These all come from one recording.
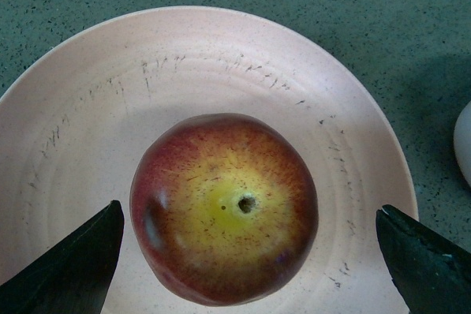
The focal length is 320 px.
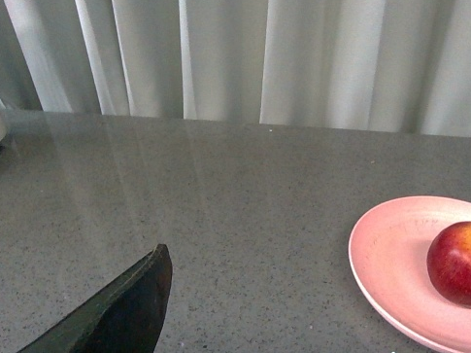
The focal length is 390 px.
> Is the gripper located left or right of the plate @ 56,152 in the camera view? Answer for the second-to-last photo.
Right
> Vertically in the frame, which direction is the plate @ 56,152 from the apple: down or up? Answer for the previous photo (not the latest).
Up
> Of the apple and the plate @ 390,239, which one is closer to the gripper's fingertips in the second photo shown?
The apple
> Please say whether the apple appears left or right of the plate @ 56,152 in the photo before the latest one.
Right
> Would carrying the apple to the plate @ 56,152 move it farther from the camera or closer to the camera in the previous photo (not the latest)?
Farther
